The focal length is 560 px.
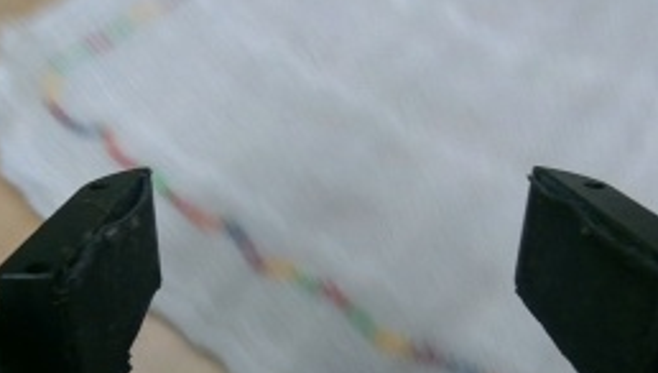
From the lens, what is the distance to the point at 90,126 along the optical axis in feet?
0.62

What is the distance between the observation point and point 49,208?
17.4 centimetres

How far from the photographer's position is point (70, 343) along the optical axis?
0.07m

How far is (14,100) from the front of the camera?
197mm

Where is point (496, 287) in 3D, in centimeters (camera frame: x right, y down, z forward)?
(4.7, 2.8, 15.6)

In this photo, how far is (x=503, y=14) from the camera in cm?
20.8

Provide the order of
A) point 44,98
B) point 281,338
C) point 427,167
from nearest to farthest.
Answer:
point 281,338, point 427,167, point 44,98

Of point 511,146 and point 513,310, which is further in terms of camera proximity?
point 511,146

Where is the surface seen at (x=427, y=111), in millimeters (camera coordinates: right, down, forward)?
(32, -25, 187)

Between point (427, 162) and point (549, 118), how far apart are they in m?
0.04

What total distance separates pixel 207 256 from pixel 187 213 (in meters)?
0.02

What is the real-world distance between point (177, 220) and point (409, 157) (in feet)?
0.25

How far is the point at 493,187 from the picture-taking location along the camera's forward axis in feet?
0.56

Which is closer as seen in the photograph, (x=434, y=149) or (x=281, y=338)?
(x=281, y=338)

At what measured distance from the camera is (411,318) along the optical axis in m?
0.15

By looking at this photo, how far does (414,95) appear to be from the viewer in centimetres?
19.1

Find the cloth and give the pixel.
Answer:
(478, 106)

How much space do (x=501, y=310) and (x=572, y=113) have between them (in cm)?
7.3
